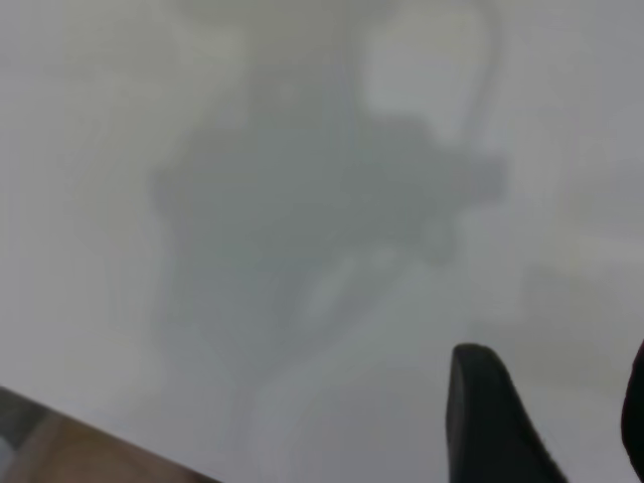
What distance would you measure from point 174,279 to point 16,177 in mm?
81

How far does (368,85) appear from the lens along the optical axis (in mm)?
270

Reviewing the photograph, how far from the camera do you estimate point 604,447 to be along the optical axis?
0.32 metres

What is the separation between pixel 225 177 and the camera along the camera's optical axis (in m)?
0.28

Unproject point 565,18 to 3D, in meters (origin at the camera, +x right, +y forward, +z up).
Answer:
(0.101, 0.267, 0.099)

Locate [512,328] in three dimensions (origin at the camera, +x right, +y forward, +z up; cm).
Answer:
(9.0, 30.3, -3.9)

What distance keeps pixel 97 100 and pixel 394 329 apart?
171 mm

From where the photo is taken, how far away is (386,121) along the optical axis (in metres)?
0.28

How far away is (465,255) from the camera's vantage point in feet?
0.96

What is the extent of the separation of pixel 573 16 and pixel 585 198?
0.08 metres

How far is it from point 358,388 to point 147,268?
11.9 cm

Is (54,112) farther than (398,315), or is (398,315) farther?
(398,315)

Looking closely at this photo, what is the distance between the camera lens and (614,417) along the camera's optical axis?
318mm

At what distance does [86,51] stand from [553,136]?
20.7 cm

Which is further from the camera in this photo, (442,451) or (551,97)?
(442,451)

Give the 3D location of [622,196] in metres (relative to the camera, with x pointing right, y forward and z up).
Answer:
(0.136, 0.288, 0.024)

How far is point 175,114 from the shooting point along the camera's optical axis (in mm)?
271

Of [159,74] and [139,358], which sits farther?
[139,358]

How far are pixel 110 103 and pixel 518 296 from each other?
207 mm

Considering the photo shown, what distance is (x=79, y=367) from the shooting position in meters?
0.30

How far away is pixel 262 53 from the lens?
266mm
